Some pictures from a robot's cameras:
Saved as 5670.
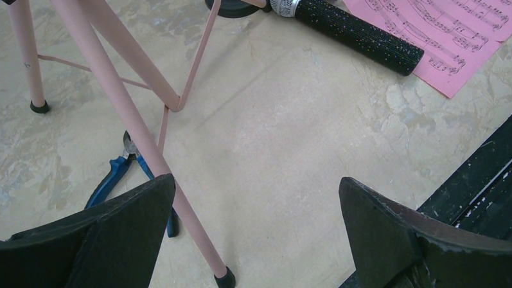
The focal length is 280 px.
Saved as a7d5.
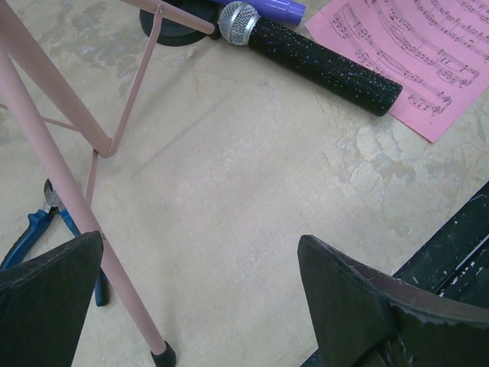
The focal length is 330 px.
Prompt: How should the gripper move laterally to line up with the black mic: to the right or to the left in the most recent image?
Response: right

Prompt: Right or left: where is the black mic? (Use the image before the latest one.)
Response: right

